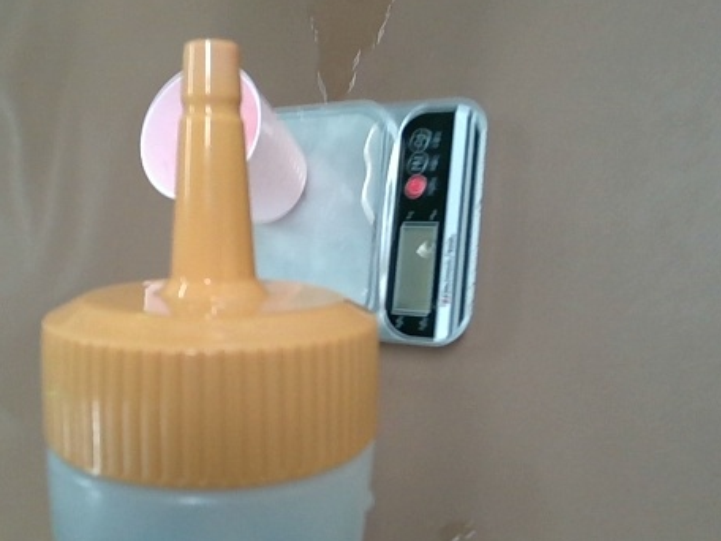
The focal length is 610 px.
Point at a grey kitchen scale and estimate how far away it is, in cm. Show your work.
Pixel: (381, 226)
Edges: (289, 210), (478, 225)
Span in the image = sqrt((478 - 289)^2 + (225 - 210)^2) = 190 px
True span: about 11.5 cm
Distance from the camera = focal length * true span / span in the image = 610 * 11.5 / 190 = 36.9 cm
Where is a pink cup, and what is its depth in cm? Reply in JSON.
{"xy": [277, 163], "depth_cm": 33.8}
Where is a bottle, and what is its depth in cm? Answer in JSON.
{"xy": [209, 391], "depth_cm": 7.1}
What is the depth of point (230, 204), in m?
0.091
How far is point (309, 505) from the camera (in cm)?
8.0
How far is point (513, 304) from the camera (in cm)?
36.0
